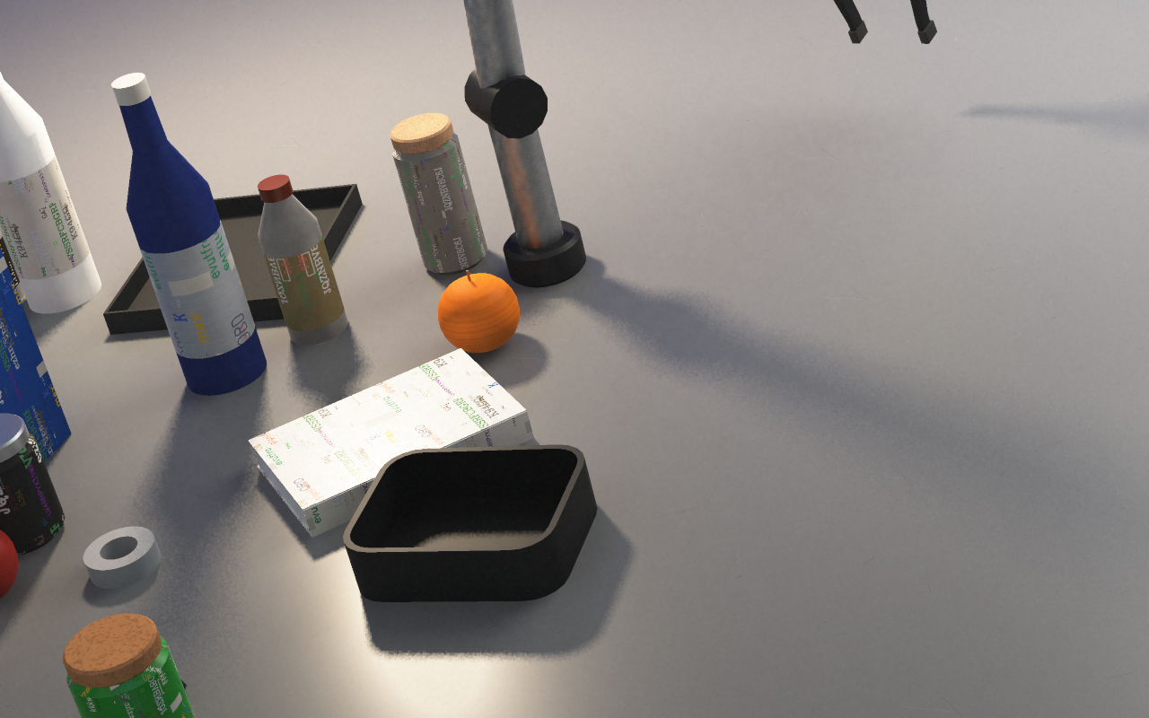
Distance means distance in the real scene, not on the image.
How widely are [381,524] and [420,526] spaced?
33 millimetres

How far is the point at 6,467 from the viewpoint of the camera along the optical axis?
197.4cm

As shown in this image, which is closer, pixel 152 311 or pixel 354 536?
pixel 354 536

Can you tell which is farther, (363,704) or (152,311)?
(152,311)

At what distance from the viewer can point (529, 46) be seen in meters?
2.731

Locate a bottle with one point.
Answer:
(187,254)

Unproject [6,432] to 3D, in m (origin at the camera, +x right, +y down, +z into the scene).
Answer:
(-0.472, 0.061, 1.986)

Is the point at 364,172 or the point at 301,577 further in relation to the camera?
the point at 364,172

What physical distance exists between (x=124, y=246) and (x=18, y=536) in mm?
568

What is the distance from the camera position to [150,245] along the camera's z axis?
6.924 ft

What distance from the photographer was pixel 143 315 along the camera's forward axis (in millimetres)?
2313

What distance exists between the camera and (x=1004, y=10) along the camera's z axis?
2.533 metres

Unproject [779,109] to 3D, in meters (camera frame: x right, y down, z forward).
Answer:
(0.210, -0.255, 2.443)

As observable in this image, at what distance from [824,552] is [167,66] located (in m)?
1.428

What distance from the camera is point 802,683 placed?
1.648m

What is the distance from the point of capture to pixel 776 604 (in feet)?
5.682

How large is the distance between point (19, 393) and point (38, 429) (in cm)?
4.2

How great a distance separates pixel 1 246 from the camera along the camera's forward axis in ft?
7.927
